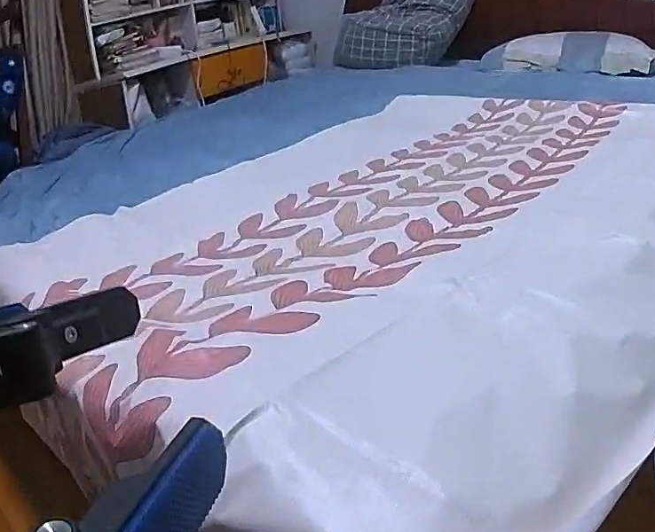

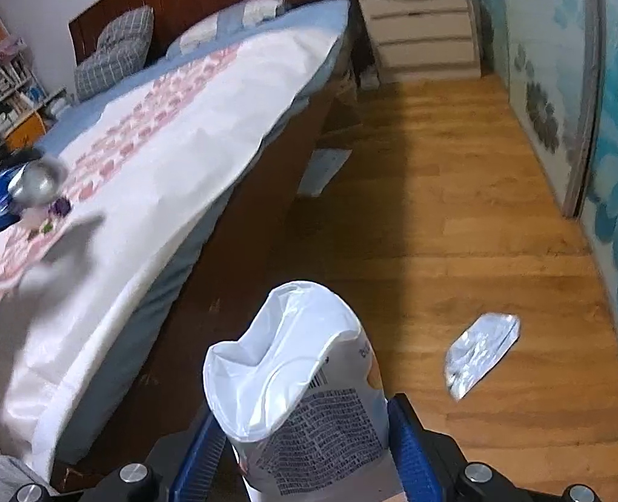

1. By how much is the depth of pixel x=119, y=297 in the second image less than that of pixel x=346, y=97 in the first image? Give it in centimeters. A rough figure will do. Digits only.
140
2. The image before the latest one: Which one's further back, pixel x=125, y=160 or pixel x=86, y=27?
pixel x=86, y=27
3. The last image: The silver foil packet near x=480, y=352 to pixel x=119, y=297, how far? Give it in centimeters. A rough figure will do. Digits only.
65
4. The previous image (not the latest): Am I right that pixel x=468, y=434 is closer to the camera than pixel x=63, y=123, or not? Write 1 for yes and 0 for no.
1
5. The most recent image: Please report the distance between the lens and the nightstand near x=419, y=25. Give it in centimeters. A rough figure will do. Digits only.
148
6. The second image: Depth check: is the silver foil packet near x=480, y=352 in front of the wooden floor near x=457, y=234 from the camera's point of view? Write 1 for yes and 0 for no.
1
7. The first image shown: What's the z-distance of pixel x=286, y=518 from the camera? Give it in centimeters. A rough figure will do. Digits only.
26
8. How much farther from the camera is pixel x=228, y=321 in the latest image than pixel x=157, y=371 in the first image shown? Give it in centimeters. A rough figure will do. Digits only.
8
